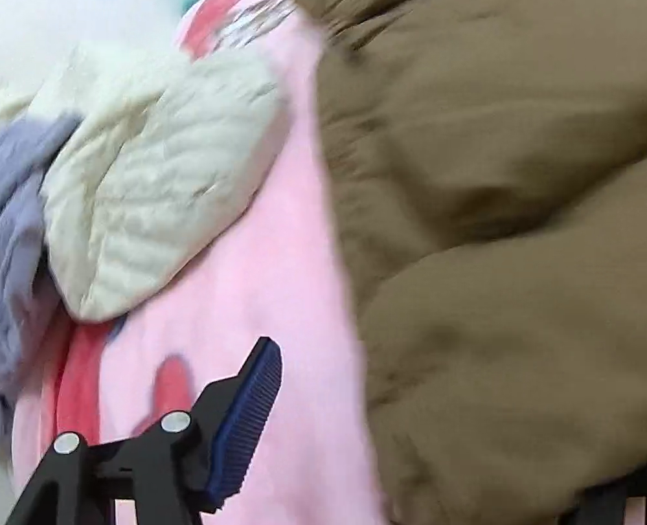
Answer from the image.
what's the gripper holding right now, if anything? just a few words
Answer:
nothing, it looks empty
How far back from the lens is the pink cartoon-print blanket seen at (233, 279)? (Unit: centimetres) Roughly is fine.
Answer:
23
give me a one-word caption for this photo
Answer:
fabrics
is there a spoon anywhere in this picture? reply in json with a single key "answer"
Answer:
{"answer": "no"}
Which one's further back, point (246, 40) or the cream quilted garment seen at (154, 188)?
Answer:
point (246, 40)
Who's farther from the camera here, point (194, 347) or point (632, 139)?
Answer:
point (194, 347)
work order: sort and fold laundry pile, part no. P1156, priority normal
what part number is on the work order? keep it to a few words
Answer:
P1156
